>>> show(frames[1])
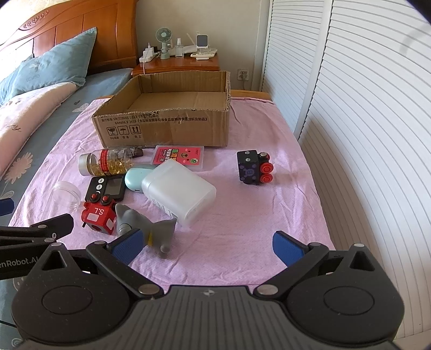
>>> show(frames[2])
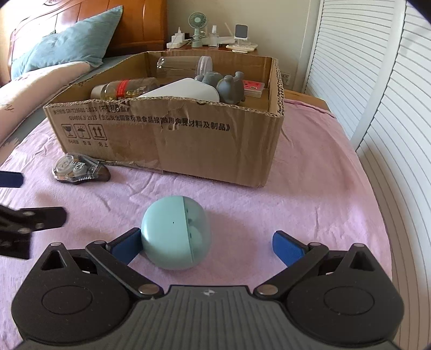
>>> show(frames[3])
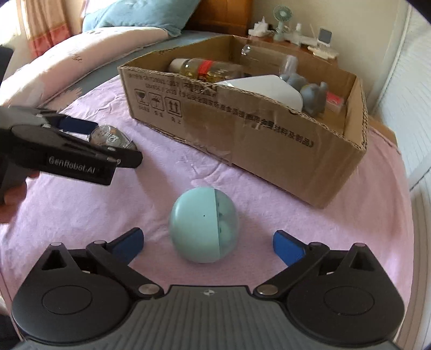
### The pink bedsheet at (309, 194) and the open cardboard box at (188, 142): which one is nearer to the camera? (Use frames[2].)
the open cardboard box

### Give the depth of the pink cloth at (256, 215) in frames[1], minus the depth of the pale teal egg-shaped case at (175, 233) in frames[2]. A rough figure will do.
6 inches

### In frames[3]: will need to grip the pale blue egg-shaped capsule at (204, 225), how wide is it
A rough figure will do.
2 inches

